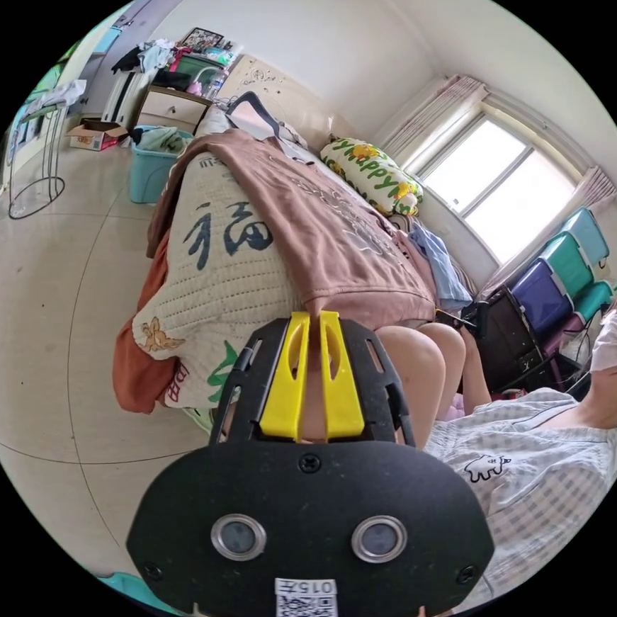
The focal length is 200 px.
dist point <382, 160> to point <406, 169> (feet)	2.2
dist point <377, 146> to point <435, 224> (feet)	4.7
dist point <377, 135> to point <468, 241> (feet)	6.6
